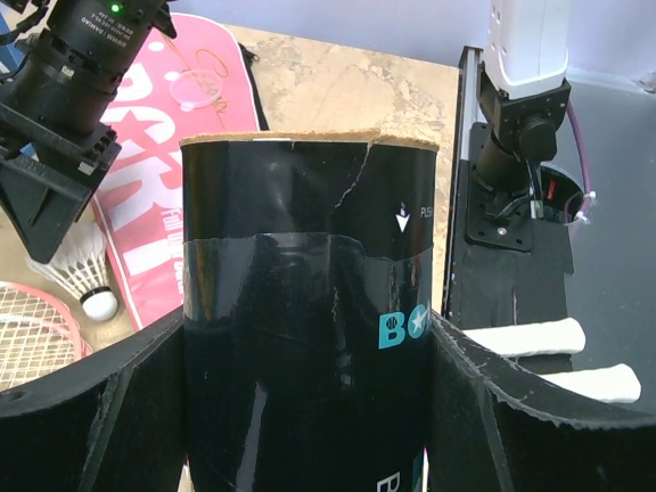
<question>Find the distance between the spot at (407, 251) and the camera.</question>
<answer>9.9 centimeters</answer>
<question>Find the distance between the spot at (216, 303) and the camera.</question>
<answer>9.8 centimeters</answer>
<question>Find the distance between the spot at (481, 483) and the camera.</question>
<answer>8.1 centimeters</answer>
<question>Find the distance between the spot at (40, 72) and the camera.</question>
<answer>29.6 centimeters</answer>
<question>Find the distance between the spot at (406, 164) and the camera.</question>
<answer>9.4 centimeters</answer>
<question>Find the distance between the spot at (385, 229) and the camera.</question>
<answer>9.4 centimeters</answer>
